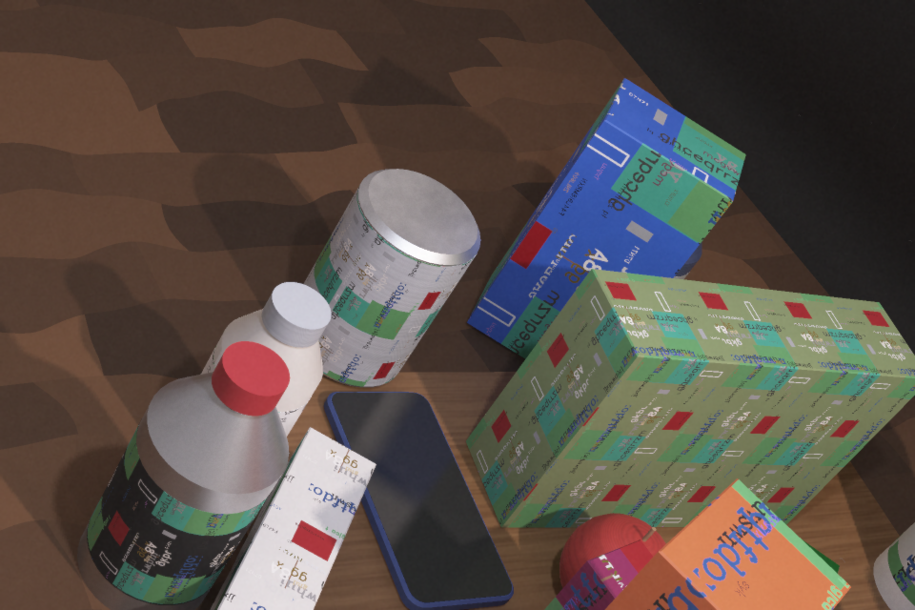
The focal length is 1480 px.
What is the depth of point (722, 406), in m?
0.81
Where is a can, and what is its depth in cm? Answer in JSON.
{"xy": [389, 273], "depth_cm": 79.0}
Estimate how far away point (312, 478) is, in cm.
71.9
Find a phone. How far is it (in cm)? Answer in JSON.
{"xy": [419, 502], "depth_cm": 79.8}
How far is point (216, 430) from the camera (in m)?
0.62
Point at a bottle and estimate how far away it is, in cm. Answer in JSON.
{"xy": [189, 484], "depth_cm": 61.8}
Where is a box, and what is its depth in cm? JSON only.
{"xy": [612, 213], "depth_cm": 86.9}
